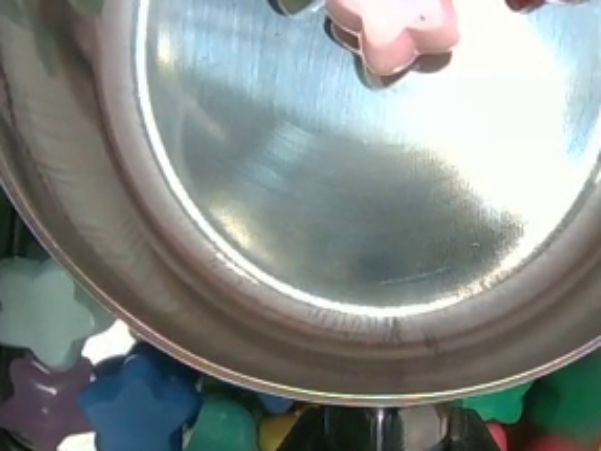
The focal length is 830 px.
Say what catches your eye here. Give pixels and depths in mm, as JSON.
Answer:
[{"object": "scoop", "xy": [361, 170], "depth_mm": 143}]

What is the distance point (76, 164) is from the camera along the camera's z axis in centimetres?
13.5

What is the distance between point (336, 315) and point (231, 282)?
0.059ft

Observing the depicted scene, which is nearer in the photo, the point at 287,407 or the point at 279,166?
the point at 279,166

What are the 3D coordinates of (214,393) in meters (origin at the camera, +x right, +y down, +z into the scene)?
(-0.018, 0.035, 0.174)

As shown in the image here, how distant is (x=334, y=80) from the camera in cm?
14.5

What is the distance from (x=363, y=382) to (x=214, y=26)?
6.6 cm

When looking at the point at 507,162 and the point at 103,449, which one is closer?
the point at 507,162

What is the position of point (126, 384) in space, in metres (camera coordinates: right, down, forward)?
(-0.034, 0.032, 0.170)

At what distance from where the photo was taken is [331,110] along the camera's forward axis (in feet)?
0.47

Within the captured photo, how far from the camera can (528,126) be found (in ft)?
0.47

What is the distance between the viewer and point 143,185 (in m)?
0.14

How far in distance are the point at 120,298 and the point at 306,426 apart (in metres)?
0.03

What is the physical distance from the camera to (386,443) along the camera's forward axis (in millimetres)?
112

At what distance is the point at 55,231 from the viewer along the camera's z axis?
4.94 inches

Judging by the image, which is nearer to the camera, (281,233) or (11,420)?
(281,233)

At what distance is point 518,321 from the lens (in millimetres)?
131

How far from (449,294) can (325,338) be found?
2.3cm
